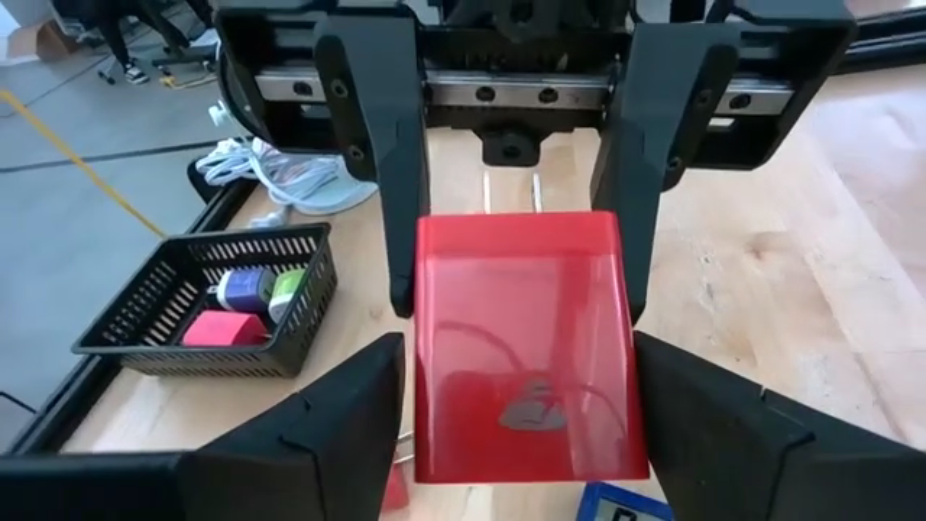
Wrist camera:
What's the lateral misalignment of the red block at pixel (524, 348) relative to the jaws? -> 0.2 cm right
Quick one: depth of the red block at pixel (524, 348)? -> 9.6 cm
